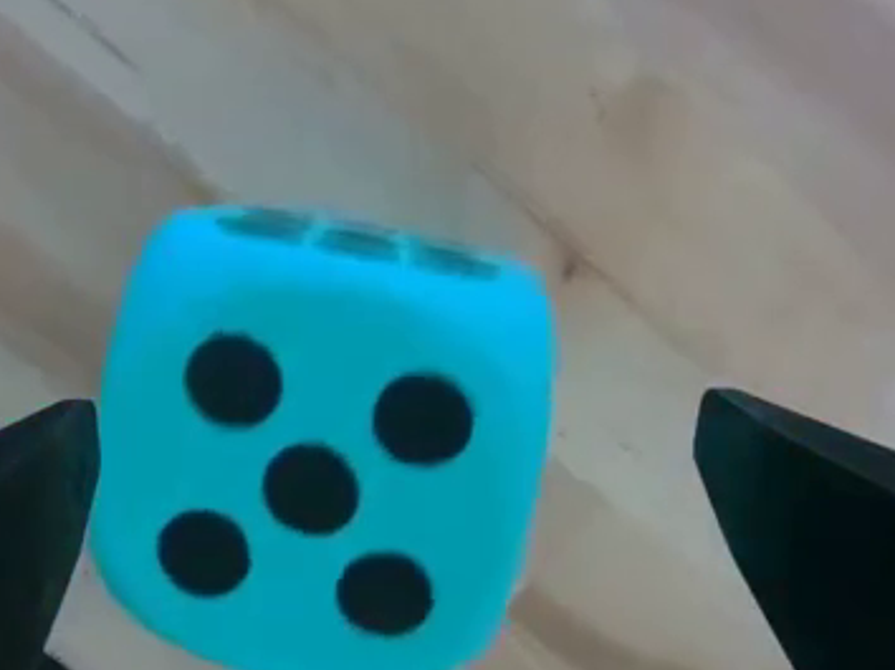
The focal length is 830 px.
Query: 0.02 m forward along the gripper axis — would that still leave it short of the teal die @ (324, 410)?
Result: Yes.
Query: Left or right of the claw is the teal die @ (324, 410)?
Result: Left!
